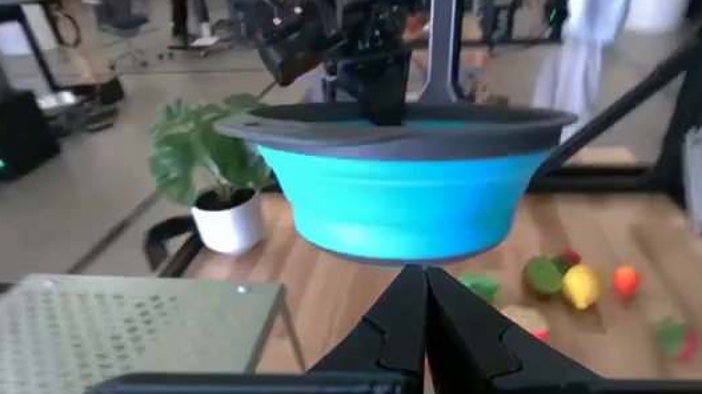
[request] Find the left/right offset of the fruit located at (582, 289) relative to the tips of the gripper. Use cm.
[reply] right 21.9
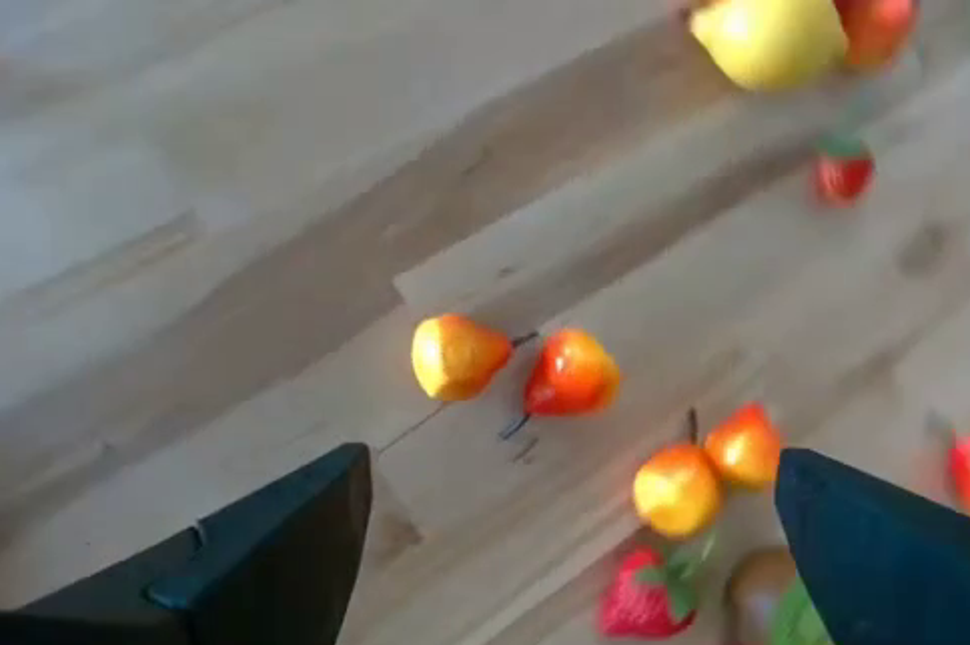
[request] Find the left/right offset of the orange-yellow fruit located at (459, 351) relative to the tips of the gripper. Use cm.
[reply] left 2.7
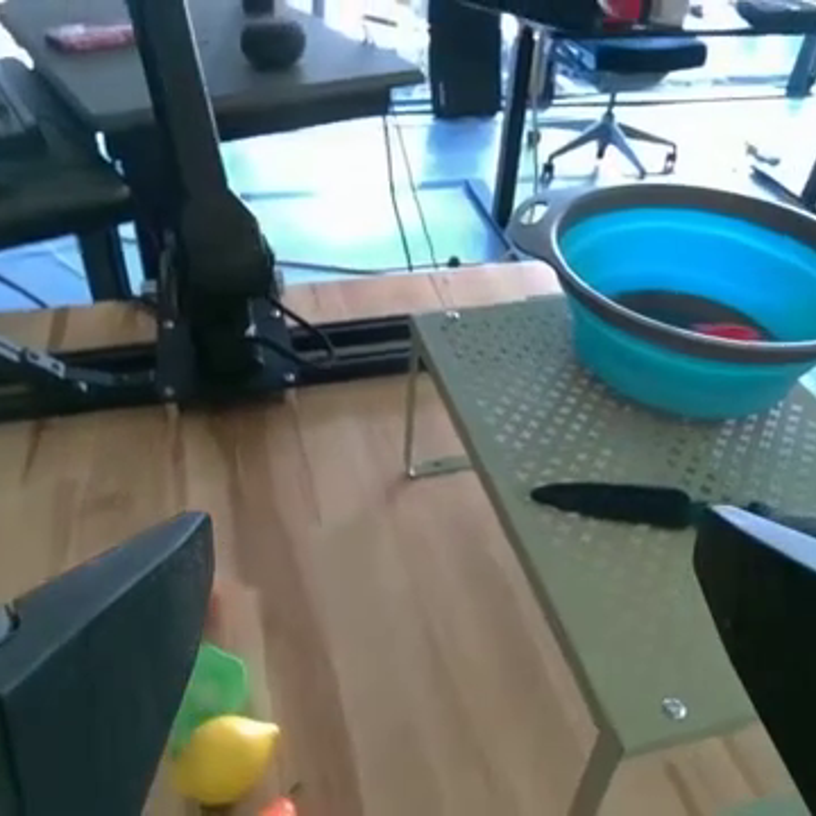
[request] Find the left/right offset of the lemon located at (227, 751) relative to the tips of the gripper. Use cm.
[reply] left 10.5
